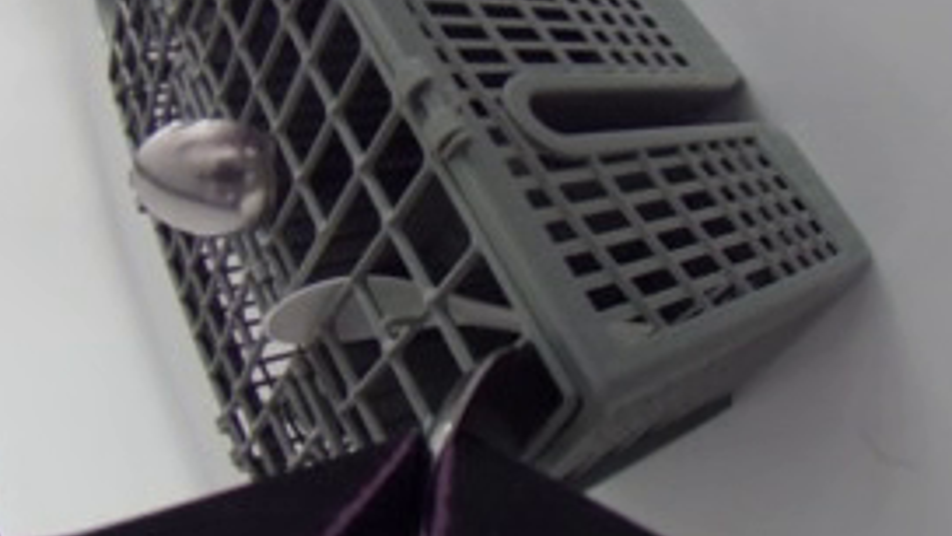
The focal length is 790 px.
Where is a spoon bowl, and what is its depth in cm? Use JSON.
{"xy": [194, 173], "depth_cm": 16.8}
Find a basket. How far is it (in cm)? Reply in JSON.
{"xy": [544, 89], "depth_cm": 15.8}
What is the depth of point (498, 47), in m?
0.160
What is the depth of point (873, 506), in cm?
20.0
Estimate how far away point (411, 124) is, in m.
0.138
